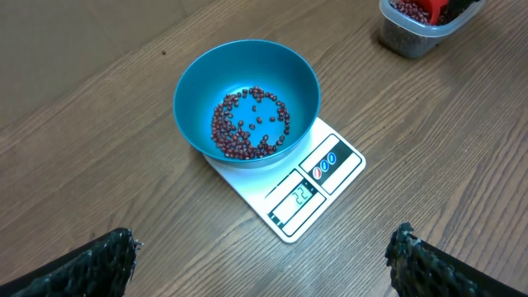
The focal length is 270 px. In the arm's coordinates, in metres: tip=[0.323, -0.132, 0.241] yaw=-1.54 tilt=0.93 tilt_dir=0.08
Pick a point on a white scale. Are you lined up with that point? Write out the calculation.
White scale: pixel (290, 189)
Spot straight below the gripper: (277, 272)
Offset right in the image: about 0.019 m
Offset up in the image: about 0.094 m
Image right, in the arm's axes = (cos(yaw), sin(yaw)) = (cos(-1.54), sin(-1.54)) = (0.031, -1.000)
Image up, in the arm's axes = (-sin(yaw), cos(yaw)) = (1.000, 0.031)
Move = offset right * image right + offset up * image up = 0.019 * (0.031, -1.000) + 0.094 * (1.000, 0.031) = (0.095, -0.016) m
Goal = tip + move = (0.323, -0.132) + (0.095, -0.016) = (0.418, -0.148) m
Length of the move = sqrt(0.095^2 + (-0.016)^2) = 0.096 m
Lined up (within 0.02 m)? 0.096 >= 0.02, so no
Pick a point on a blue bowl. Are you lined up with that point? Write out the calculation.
Blue bowl: pixel (244, 64)
Spot straight below the gripper: (277, 272)
Offset right in the image: about -0.038 m
Offset up in the image: about 0.250 m
Image right, in the arm's axes = (cos(yaw), sin(yaw)) = (cos(-1.54), sin(-1.54)) = (0.031, -1.000)
Image up, in the arm's axes = (-sin(yaw), cos(yaw)) = (1.000, 0.031)
Move = offset right * image right + offset up * image up = -0.038 * (0.031, -1.000) + 0.250 * (1.000, 0.031) = (0.249, 0.046) m
Goal = tip + move = (0.323, -0.132) + (0.249, 0.046) = (0.572, -0.086) m
Length of the move = sqrt(0.249^2 + 0.046^2) = 0.253 m
Lined up (within 0.02 m)? 0.253 >= 0.02, so no
